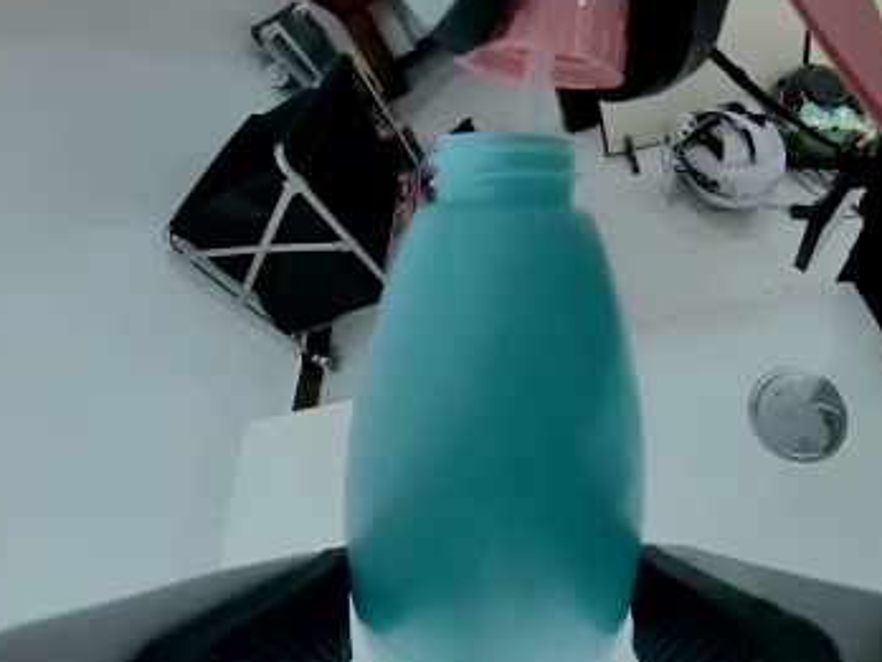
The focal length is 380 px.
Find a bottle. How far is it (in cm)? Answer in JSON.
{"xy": [498, 414], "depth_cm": 5.9}
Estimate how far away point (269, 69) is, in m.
1.37
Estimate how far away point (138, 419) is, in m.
0.76
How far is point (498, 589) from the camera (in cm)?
6.1
